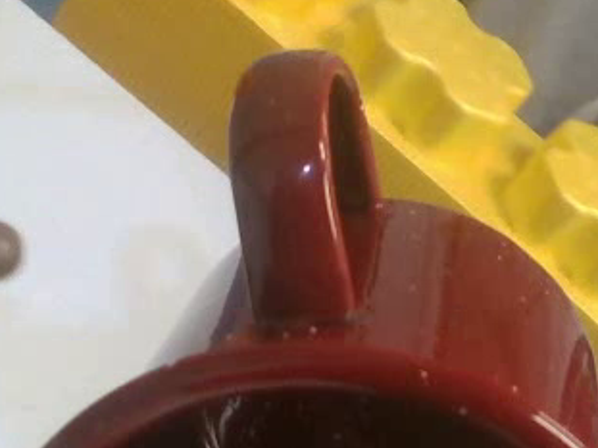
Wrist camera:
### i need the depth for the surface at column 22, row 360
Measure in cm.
About 38 centimeters.

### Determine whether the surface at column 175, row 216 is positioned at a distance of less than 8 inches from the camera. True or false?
False.

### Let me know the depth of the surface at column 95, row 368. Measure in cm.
About 40 centimeters.

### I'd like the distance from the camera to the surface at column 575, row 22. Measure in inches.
About 37 inches.

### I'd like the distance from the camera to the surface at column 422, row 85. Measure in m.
About 0.78 meters.

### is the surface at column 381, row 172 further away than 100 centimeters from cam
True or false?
False.

